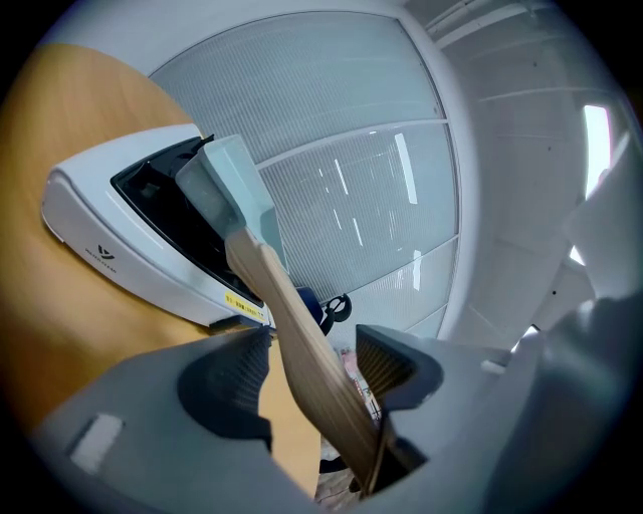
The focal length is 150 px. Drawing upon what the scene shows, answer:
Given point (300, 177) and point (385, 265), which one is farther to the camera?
point (385, 265)

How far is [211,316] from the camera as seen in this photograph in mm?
140

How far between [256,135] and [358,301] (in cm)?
139.2

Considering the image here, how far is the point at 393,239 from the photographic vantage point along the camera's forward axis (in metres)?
1.089

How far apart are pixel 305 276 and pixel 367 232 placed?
0.532m

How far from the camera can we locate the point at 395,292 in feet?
4.347

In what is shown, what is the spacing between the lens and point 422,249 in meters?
1.195

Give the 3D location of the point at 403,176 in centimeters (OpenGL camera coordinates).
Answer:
(58.2, 56.1, -91.4)

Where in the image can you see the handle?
[286,302]

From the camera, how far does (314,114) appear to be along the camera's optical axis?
2.215ft

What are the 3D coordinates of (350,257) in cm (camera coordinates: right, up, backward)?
(21.4, -1.1, -107.3)

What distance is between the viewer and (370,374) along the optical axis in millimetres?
76

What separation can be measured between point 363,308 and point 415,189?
108.6 cm

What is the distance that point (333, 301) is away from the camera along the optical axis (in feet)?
3.415

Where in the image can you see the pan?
(225, 180)

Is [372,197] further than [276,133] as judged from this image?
Yes

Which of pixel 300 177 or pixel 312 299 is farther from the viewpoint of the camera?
pixel 312 299

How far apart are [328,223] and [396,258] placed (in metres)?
0.656

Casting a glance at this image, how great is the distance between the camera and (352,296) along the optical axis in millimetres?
1224
